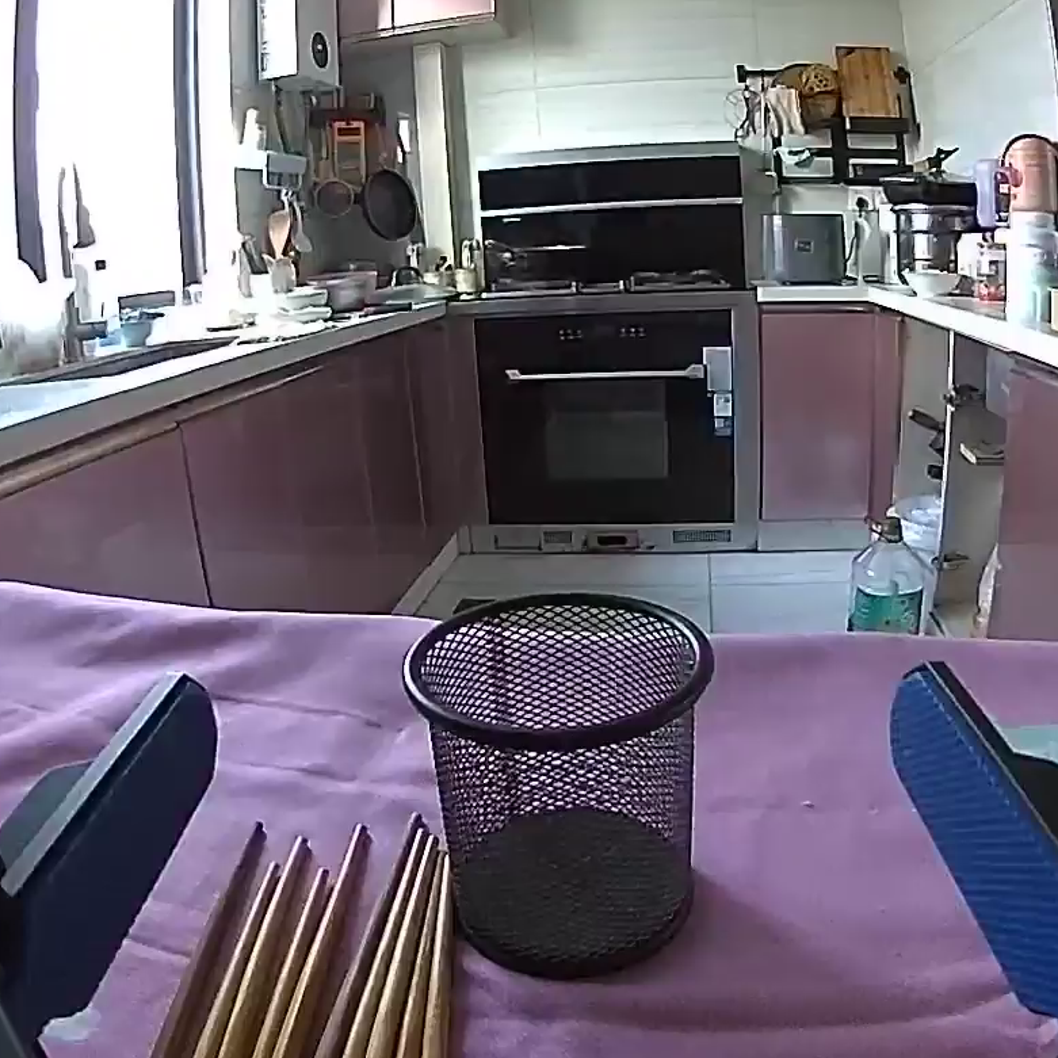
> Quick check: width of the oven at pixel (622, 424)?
Just about 83 centimetres.
